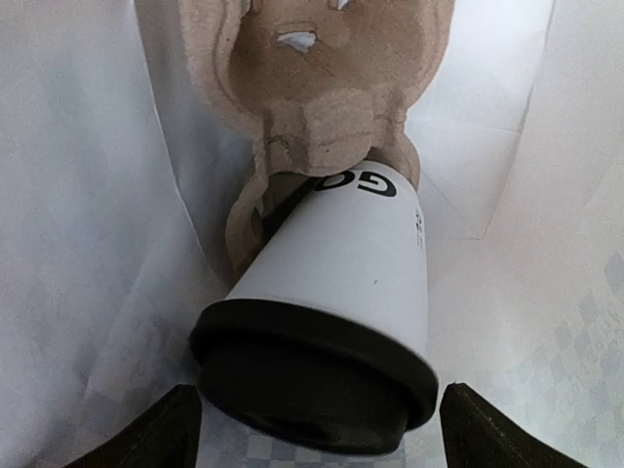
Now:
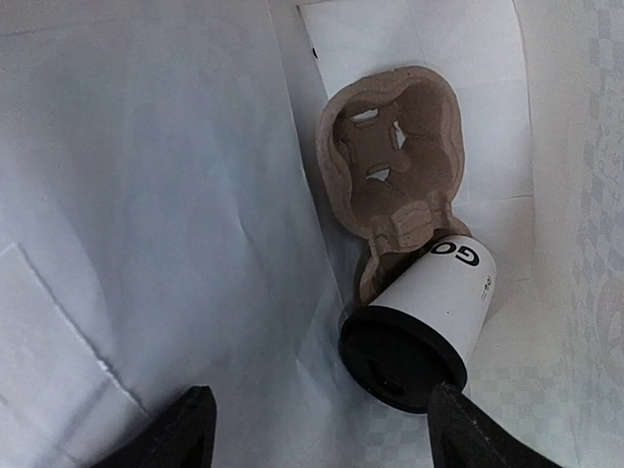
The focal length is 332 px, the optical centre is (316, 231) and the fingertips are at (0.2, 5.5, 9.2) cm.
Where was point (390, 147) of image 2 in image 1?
[324, 2]
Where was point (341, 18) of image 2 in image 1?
out of view
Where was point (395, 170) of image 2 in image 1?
[323, 41]
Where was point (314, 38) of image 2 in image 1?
out of view
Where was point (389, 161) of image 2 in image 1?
[317, 22]
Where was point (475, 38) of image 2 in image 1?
out of view
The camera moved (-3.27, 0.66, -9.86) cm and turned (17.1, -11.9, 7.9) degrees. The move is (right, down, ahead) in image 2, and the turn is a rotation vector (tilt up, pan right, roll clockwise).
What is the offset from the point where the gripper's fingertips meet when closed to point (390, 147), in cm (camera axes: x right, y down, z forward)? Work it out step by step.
Same point in image 1: (324, 2)
Lens distortion: too large to triangulate
Estimated depth ~ 23.0 cm
Right of the camera ~ 5.3 cm
Down from the camera ~ -6.1 cm
Offset = (right, down, depth) - fingertips = (5.3, -6.1, 23.0) - (0.2, 5.5, 9.2) = (5.1, -11.6, 13.8) cm
Would the fingertips close on that exact spot? no
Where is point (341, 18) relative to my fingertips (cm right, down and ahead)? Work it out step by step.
Same point in image 1: out of view, so can't triangulate
Estimated depth ~ 20.9 cm
Right of the camera ~ 1.8 cm
Down from the camera ~ -15.8 cm
Offset = (right, down, depth) - fingertips = (1.8, -15.8, 20.9) - (0.2, 5.5, 9.2) = (1.6, -21.3, 11.7) cm
Would the fingertips close on that exact spot? no
